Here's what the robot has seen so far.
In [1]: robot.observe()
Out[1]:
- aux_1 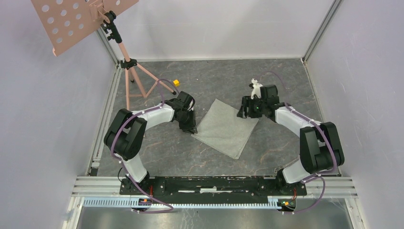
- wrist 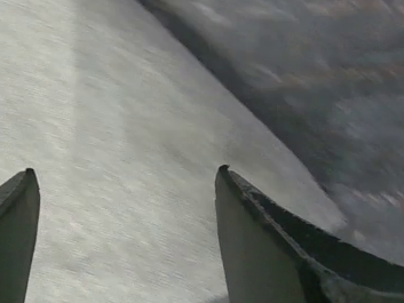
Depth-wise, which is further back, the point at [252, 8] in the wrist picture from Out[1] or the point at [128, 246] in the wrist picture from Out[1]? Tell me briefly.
The point at [128, 246] in the wrist picture from Out[1].
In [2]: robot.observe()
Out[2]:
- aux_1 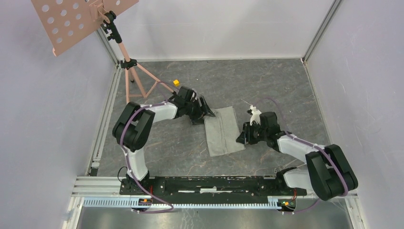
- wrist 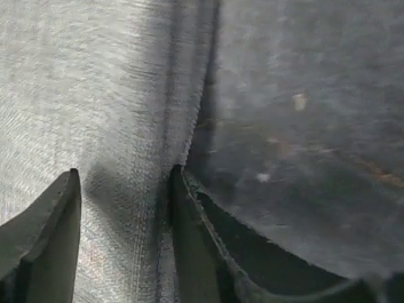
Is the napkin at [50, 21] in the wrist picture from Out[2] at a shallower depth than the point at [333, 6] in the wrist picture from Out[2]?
no
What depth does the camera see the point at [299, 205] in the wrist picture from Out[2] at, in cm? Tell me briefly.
14.3 centimeters.
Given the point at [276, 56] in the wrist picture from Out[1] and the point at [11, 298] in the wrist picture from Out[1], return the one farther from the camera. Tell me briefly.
The point at [276, 56] in the wrist picture from Out[1], it's more distant.
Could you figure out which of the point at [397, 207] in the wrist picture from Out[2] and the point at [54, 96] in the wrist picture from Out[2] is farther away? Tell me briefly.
The point at [54, 96] in the wrist picture from Out[2] lies farther out.
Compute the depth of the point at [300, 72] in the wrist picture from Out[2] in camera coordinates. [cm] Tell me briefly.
13.4 centimeters or so.
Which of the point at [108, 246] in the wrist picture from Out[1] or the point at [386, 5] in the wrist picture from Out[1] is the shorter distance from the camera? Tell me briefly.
It's the point at [386, 5] in the wrist picture from Out[1].
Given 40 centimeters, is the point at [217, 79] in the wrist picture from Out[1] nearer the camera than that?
yes
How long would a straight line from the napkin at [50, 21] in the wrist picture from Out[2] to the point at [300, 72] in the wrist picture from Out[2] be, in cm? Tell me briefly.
They're about 7.9 centimeters apart.
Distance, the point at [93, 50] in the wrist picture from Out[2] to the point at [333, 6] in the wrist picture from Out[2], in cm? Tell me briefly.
They're about 6.9 centimeters apart.
